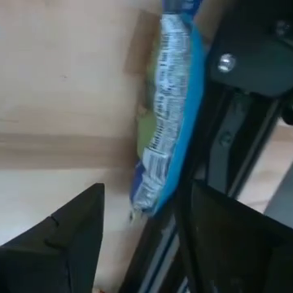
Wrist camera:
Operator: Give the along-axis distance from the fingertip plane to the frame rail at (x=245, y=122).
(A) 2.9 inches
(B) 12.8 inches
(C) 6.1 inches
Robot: A
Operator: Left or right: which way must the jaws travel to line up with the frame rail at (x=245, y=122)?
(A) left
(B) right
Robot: B
